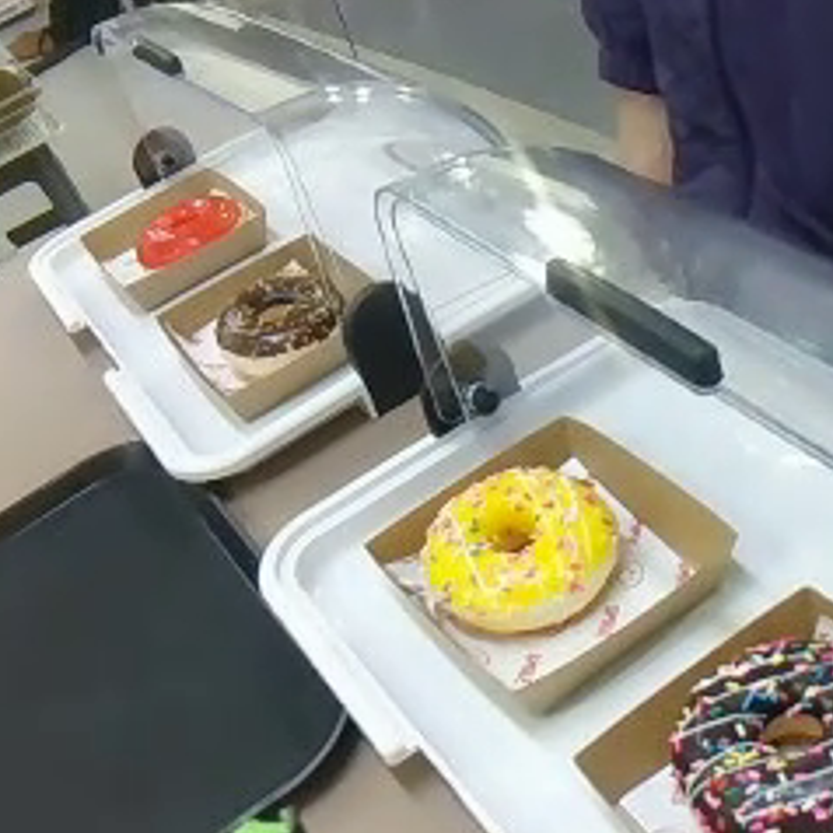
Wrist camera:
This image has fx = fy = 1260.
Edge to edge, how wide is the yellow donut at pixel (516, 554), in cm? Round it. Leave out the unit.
9
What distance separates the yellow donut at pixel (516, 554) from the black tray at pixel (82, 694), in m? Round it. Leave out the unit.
0.25
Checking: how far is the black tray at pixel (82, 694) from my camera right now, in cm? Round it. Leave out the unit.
63
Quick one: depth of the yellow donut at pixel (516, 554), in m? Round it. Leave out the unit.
0.59
